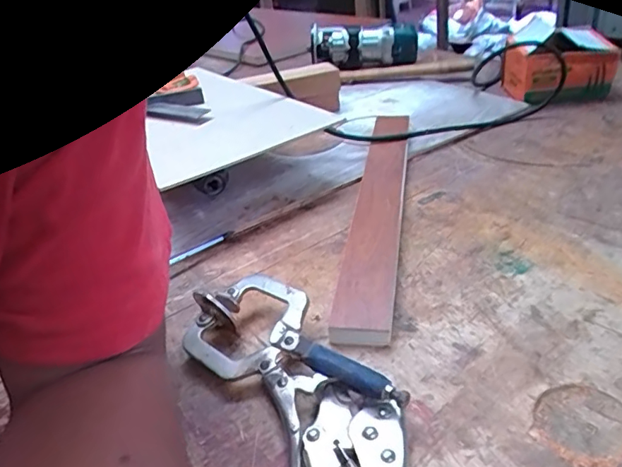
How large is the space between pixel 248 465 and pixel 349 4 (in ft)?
8.124

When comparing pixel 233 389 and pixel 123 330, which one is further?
pixel 233 389

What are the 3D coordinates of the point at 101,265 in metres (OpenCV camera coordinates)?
(-0.104, 0.016, 0.257)

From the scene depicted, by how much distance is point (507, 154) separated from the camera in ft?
2.083

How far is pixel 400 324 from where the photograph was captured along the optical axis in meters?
0.408

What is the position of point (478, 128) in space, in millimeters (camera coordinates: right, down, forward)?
(233, -146, 715)

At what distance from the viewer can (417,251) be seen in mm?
486

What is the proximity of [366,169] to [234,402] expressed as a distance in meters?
0.319

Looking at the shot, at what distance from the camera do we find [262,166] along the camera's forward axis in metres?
0.663

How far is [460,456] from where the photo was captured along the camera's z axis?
30.7cm

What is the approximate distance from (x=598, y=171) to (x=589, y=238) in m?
0.133

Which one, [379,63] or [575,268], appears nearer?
[575,268]

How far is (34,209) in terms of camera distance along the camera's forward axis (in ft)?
0.763

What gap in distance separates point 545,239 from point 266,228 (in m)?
0.274

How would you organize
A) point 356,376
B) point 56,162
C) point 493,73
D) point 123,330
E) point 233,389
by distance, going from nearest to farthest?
1. point 56,162
2. point 123,330
3. point 356,376
4. point 233,389
5. point 493,73

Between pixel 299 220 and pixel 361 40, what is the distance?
1.840 ft

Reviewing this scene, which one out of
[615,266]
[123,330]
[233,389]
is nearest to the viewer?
[123,330]

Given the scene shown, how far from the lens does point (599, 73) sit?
0.768 m

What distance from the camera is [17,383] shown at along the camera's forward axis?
11.46 inches

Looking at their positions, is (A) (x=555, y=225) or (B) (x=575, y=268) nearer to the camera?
(B) (x=575, y=268)

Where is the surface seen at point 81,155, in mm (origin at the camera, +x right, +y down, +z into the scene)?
(-105, -35, 236)

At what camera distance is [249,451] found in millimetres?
326

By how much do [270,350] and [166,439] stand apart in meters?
0.108
